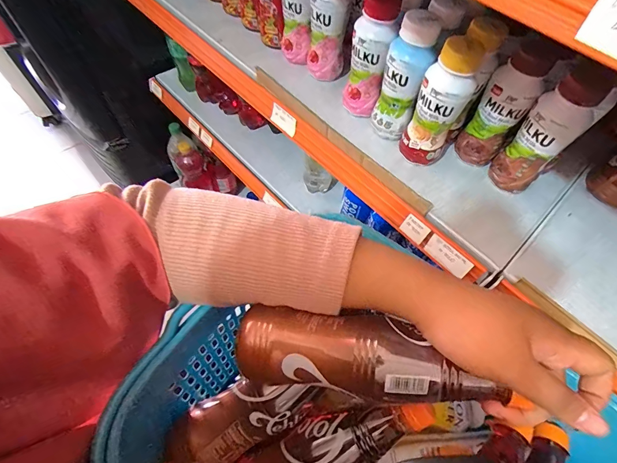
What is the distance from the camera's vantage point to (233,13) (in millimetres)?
577

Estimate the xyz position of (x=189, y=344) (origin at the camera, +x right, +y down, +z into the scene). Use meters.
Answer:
(-0.098, 0.093, 0.283)

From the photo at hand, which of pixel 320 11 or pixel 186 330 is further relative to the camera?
pixel 320 11

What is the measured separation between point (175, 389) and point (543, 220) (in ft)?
1.41

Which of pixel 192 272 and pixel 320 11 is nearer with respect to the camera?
pixel 192 272

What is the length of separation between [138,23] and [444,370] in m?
0.88

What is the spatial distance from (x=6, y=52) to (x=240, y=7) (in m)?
1.13

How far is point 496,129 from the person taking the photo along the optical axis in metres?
0.37

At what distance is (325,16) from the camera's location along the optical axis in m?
0.42

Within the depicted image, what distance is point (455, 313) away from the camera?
201mm

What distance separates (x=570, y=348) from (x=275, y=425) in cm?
21.8

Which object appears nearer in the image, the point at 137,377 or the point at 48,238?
the point at 48,238

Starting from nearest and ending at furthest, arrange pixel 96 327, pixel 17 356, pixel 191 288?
pixel 17 356
pixel 96 327
pixel 191 288

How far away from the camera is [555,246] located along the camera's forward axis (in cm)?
36.3

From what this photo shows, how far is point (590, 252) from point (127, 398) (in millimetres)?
467

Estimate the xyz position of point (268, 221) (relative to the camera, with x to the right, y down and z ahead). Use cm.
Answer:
(-2.8, -0.8, 24.2)

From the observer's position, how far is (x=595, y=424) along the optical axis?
183mm

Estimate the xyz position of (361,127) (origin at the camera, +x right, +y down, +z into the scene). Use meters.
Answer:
(0.073, -0.144, 0.455)

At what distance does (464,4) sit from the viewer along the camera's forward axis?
345 millimetres

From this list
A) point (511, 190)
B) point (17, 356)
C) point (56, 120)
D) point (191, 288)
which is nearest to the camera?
point (17, 356)

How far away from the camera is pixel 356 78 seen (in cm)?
41.3

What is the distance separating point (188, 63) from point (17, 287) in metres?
0.71

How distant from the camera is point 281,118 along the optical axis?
1.587ft
